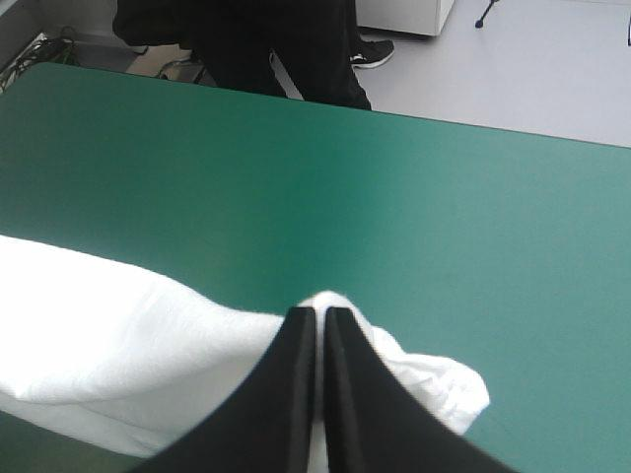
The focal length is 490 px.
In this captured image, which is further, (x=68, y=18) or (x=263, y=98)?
(x=68, y=18)

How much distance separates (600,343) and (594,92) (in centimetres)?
154.6

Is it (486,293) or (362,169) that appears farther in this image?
(362,169)

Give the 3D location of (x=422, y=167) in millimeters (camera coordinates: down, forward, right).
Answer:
(-60, 633, 140)

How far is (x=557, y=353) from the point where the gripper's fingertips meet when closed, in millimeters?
436

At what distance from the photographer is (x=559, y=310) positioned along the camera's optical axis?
19.63 inches

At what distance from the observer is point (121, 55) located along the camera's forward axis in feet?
7.732

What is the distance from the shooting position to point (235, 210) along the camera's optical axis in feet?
2.074

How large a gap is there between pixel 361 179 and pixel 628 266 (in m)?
0.310

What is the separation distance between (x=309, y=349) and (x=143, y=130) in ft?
2.350

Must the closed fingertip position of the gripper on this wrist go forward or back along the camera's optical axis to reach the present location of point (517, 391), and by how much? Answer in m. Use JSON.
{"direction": "forward", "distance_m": 0.338}

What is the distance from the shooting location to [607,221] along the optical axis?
1.805 ft

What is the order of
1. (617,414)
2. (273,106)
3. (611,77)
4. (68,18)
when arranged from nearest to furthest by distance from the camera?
(617,414) < (273,106) < (611,77) < (68,18)

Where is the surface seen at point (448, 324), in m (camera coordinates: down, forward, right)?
(0.115, 0.506, 0.138)

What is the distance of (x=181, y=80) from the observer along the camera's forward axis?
2155 millimetres

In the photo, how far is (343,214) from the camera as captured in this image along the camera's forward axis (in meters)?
0.607

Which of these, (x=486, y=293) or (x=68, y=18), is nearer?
(x=486, y=293)

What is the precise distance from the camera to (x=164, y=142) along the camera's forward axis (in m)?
0.725

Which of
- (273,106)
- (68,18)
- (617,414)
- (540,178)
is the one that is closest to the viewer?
(617,414)

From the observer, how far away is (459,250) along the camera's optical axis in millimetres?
554

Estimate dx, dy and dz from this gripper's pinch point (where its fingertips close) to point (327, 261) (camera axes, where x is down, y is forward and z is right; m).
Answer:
(0.024, 0.447, 0.014)

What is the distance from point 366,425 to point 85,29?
2.736 metres

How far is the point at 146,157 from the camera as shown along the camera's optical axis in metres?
0.712

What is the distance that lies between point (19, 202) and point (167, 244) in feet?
0.814

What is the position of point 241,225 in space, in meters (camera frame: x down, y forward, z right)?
(0.015, 0.617, -0.093)

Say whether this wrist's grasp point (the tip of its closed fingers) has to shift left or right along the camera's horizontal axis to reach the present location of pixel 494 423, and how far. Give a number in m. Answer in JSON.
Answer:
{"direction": "right", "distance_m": 0.162}

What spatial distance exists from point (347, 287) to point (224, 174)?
24.6 centimetres
